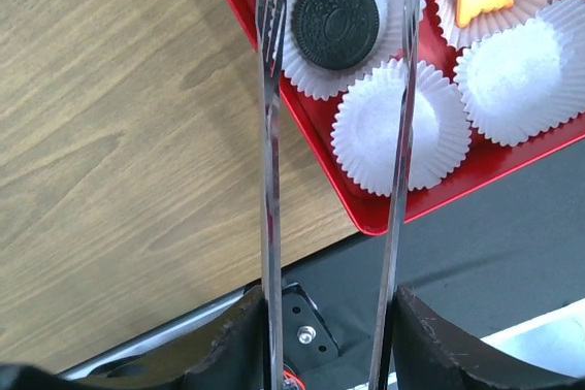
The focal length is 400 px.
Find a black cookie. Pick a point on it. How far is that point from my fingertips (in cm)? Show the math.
Where the fingertips would meet: pixel (328, 293), depth ≈ 14.9 cm
Black cookie: pixel (333, 26), depth ≈ 21.3 cm
Ahead = object depth - fingertip depth = 21.3 - 14.9 = 6.4 cm
Right of the fingertips ≈ 0.2 cm
Down from the fingertips ≈ -13.4 cm
Total distance = √(ahead² + right² + down²) = √(6.4² + 0.2² + (-13.4)²) = 14.9 cm
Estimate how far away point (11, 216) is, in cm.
27.7
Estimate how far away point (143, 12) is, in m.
0.224
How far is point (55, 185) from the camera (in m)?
0.267
